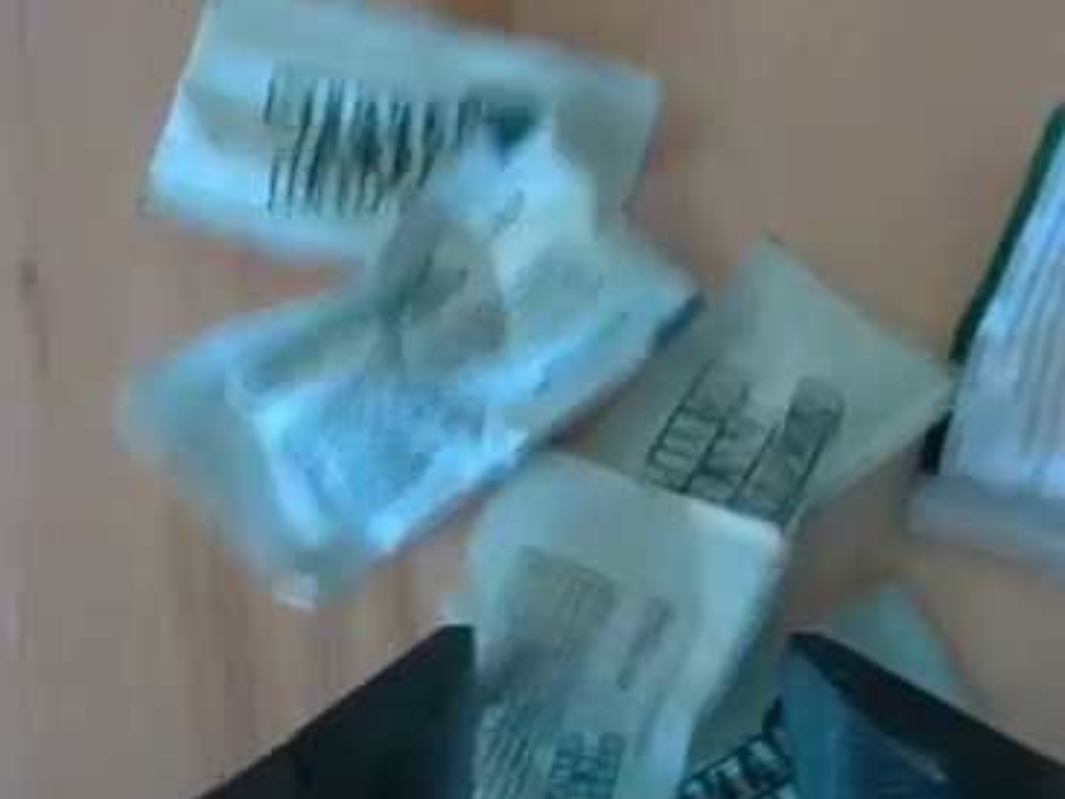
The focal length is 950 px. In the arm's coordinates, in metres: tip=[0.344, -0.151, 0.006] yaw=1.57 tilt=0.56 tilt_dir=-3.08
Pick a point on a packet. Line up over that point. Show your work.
Packet: at (339, 91)
Where the gripper would land: (646, 684)
Gap right in the picture ~ -0.038 m
Gap up in the picture ~ 0.076 m
Picture right, in the arm's axes = (cos(yaw), sin(yaw)) = (cos(1.57), sin(1.57)) = (0.001, 1.000)
Picture up, in the arm's axes = (-sin(yaw), cos(yaw)) = (-1.000, 0.001)
Move = gap right * picture right + gap up * picture up = -0.038 * (0.001, 1.000) + 0.076 * (-1.000, 0.001) = (-0.076, -0.038) m
Target = tip + move = (0.344, -0.151) + (-0.076, -0.038) = (0.268, -0.189) m
Length of the move = sqrt((-0.076)**2 + (-0.038)**2) = 0.085 m
Already lined up (within 0.02 m)? 0.085 >= 0.02, so no
